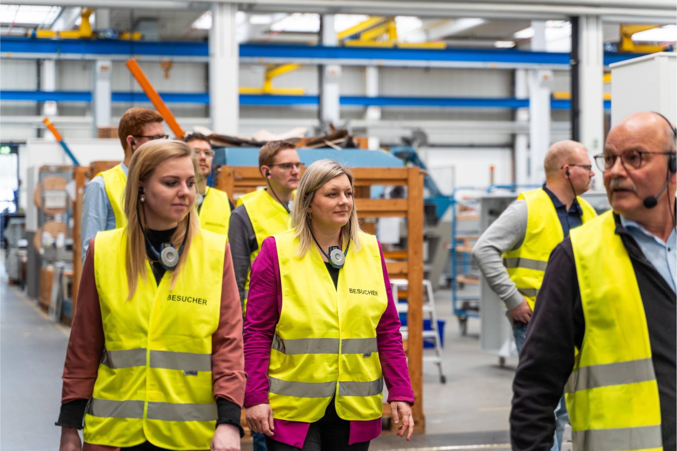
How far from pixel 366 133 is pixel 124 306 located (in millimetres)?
20858

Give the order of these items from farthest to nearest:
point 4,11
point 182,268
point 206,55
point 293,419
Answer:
point 4,11, point 206,55, point 293,419, point 182,268

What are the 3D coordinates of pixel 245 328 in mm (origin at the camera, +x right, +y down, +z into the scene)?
(-325, 359, 2648)

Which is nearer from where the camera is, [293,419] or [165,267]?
[165,267]

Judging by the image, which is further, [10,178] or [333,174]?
[10,178]

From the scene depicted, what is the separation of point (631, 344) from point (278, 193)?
2463 millimetres

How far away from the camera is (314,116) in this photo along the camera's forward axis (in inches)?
944

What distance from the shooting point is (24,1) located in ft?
34.2

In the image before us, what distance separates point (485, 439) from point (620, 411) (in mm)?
3824

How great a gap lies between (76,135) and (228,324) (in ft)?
74.6

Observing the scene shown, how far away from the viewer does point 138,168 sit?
218 cm

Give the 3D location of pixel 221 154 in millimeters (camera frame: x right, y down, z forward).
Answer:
(-874, -531, 5711)

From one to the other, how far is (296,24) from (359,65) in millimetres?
4192

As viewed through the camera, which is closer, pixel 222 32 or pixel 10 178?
pixel 222 32

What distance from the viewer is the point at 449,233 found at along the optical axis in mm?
14000

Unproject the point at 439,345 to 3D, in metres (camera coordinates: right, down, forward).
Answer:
(1.04, 1.23, 7.82)

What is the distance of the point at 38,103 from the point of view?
2373 centimetres

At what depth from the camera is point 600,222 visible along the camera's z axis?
1813 millimetres

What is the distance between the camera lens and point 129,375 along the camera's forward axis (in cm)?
212

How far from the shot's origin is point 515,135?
25.2m

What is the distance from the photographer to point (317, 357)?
8.57 feet

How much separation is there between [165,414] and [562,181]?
8.43ft

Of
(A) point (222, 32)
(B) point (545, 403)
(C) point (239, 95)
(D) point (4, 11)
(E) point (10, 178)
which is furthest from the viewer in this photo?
(E) point (10, 178)
